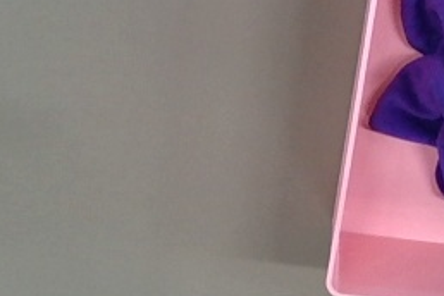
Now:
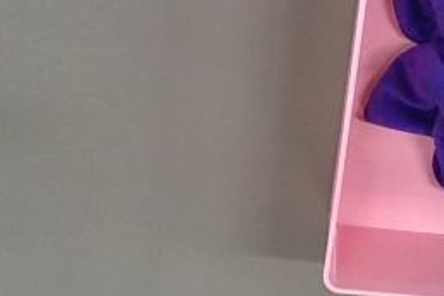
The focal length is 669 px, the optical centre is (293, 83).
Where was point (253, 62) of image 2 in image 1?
[262, 69]
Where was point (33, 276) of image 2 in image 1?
[38, 276]
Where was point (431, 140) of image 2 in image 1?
[435, 150]
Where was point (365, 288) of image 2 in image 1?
[368, 294]
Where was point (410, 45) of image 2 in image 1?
[416, 56]
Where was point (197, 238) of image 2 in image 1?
[201, 242]
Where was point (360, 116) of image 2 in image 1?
[366, 124]
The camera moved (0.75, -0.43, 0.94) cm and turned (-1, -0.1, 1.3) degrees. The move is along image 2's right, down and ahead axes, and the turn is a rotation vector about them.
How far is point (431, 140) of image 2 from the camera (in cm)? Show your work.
Same point in image 1: (435, 150)
Lens distortion: small
Without the rotation = (435, 150) rotated by (1, 0.1, -1.3) degrees = (437, 135)
Parallax in x = 437 - 431 = 6 px, too small to triangulate
Depth ≈ 60.4 cm
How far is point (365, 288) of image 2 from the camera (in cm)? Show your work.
Same point in image 1: (368, 294)
Lens distortion: small
Without the rotation = (368, 294) rotated by (1, 0.1, -1.3) degrees = (373, 280)
Parallax in x = 373 - 365 = 8 px, too small to triangulate
Depth ≈ 53.5 cm
